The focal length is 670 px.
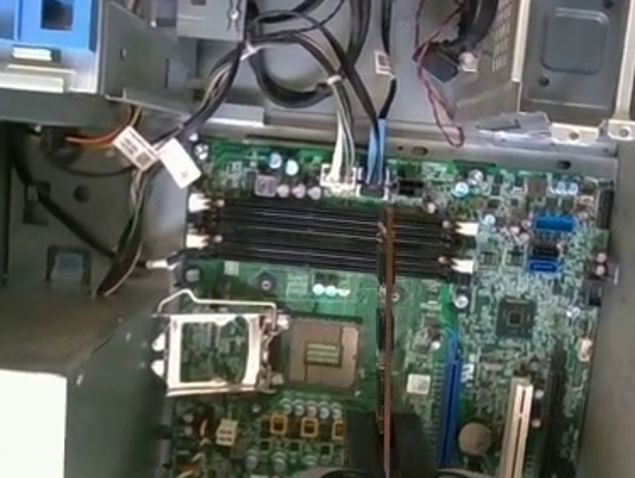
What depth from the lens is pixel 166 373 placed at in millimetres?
373

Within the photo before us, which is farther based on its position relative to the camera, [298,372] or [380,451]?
[298,372]

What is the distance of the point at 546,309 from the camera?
387 mm

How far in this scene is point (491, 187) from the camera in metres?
0.378

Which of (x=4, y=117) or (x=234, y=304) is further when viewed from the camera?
(x=234, y=304)

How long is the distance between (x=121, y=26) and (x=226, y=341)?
0.662 feet

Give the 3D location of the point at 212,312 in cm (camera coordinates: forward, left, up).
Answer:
(37.8, 5.9, -4.1)

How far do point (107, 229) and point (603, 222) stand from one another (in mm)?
287

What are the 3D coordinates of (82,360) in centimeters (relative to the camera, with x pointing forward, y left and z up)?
(27.1, 9.4, -4.8)

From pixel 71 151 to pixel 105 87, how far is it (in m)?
0.164

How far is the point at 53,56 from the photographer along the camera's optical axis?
0.760 ft

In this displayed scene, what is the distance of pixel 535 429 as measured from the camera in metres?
0.393

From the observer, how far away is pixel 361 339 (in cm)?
39.3

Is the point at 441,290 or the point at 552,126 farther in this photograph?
the point at 441,290

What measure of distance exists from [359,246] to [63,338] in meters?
0.164

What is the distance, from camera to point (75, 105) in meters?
0.331

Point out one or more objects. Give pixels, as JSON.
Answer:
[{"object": "ram", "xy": [386, 321]}]

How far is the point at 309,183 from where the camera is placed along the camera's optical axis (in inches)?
14.94
